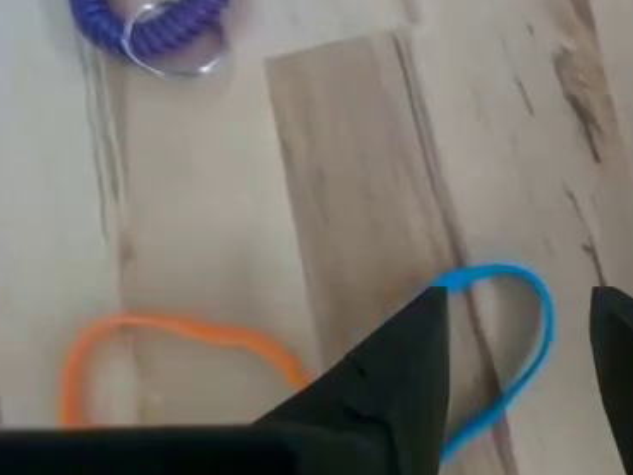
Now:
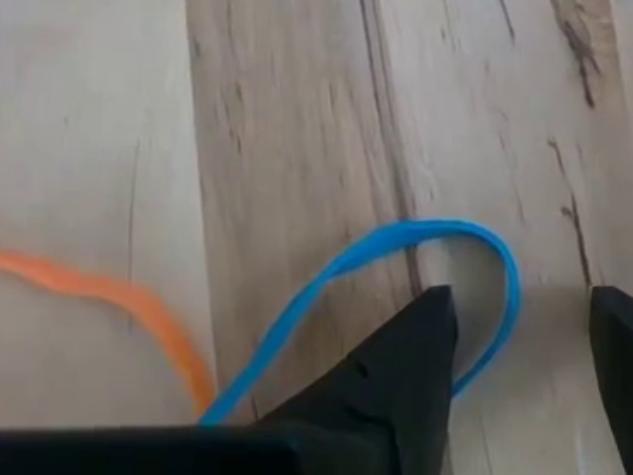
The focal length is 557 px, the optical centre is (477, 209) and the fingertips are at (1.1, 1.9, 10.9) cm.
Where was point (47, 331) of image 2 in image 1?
[197, 374]
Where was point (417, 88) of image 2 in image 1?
[460, 161]
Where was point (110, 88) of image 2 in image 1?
[224, 183]
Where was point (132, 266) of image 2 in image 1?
[256, 318]
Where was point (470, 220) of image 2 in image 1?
[511, 262]
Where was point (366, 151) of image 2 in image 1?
[424, 214]
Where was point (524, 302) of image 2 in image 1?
[558, 319]
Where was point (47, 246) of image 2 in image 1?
[192, 307]
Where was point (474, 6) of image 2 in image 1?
[498, 90]
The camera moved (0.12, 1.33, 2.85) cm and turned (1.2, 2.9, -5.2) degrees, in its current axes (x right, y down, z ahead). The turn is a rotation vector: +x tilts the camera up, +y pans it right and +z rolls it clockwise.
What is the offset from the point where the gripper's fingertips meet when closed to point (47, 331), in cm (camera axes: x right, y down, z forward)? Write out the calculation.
In image 1: (197, 374)
Lens distortion: small
With the camera's turn undone = (197, 374) rotated by (-1.2, -2.9, 5.2) degrees = (144, 363)
Shift in x = 144 − 47 = 97 px
Pixels from centre = 144 − 477 = -333 px
Depth = (focal length × move right − pixels from centre × move ahead) ÷ shift = (557 × 0.12 − (-333) × 2.85) ÷ 97 = (66.84 − (-949.05)) ÷ 97 = 1015.89 ÷ 97 = 10.5 cm
Right of the camera = (x − centre x) × depth ÷ focal length = (47 − 477) × 10.5 ÷ 557 = -8.1 cm
Down from the camera = (y − centre y) × depth ÷ focal length = (331 − 209) × 10.5 ÷ 557 = 2.3 cm
Offset = (right, down, depth) − fingertips = (-8.1, 2.3, 10.5) − (1.1, 1.9, 10.9) = (-9.2, 0.4, -0.4) cm
Between the fingers? no
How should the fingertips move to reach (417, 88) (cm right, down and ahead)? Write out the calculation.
In image 1: (460, 161)
Lens distortion: small
With the camera's turn undone = (460, 161) rotated by (-1.2, -2.9, 5.2) degrees = (436, 170)
Shift in y = 170 − 88 = 82 px
Pixels from centre = 170 − 209 = -39 px
Depth = (focal length × move down − pixels from centre × move ahead) ÷ shift = (557 × 1.33 − (-39) × 2.85) ÷ 82 = (740.81 − (-111.15)) ÷ 82 = 851.96 ÷ 82 = 10.4 cm
Right of the camera = (x − centre x) × depth ÷ focal length = (417 − 477) × 10.4 ÷ 557 = -1.1 cm
Down from the camera = (y − centre y) × depth ÷ focal length = (88 − 209) × 10.4 ÷ 557 = -2.3 cm
Offset = (right, down, depth) − fingertips = (-1.1, -2.3, 10.4) − (1.1, 1.9, 10.9) = (-2.2, -4.2, -0.5) cm
Between the fingers? no
